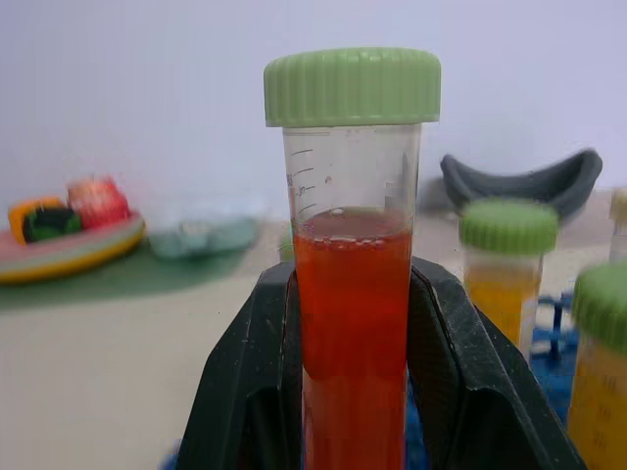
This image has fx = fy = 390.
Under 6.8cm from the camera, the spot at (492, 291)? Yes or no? no
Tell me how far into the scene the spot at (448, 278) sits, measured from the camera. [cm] 7.6cm
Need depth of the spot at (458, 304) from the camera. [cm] 6.9cm
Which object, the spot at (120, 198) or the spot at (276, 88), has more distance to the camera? the spot at (120, 198)
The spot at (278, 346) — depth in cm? 6.2cm
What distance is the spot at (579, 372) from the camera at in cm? 10.7cm
